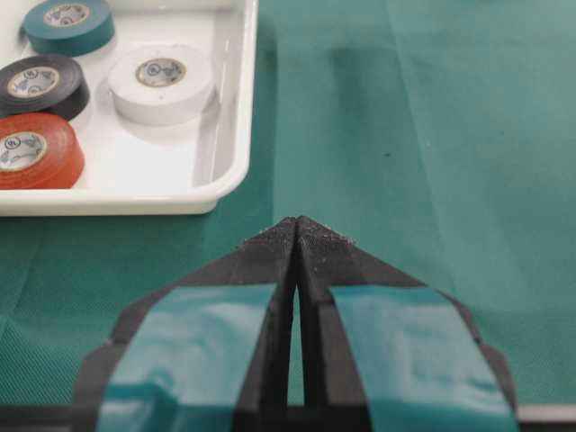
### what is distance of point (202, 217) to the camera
334 mm or so.

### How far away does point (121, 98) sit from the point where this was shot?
Around 381 mm.

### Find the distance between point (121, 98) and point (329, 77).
They're about 153 mm apart.

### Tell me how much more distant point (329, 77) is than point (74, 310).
By about 139 mm.

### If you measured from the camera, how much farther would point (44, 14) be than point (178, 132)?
Point (44, 14) sits 74 mm further back.

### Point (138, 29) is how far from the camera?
Roughly 475 mm from the viewpoint.

